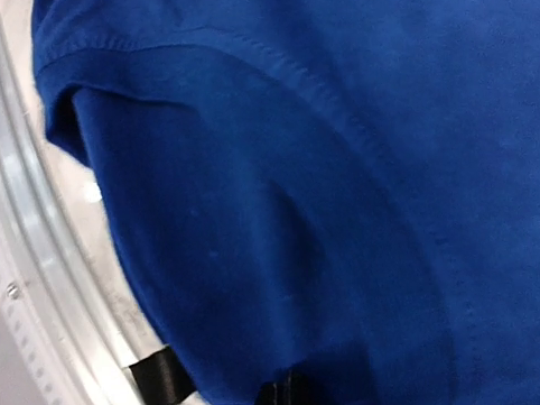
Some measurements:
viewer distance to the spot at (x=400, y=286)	77 millimeters
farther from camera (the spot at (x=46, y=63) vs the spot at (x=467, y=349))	the spot at (x=46, y=63)
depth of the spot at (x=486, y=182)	66 millimeters
